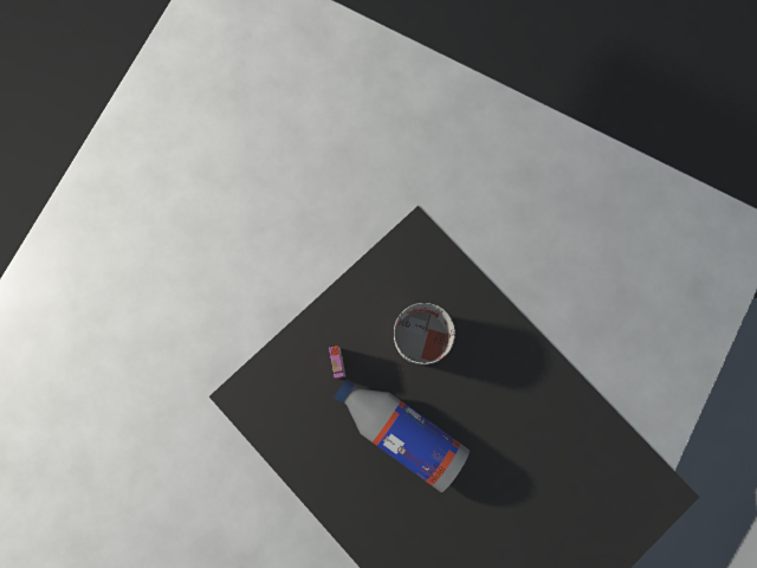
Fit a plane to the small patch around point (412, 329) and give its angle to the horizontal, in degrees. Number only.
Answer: 0
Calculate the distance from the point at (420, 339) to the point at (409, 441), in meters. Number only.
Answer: 0.15
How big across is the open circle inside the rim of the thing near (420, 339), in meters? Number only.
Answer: 0.08
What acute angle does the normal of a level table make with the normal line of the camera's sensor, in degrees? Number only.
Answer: 8
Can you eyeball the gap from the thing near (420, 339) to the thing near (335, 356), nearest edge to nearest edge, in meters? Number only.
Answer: 0.07
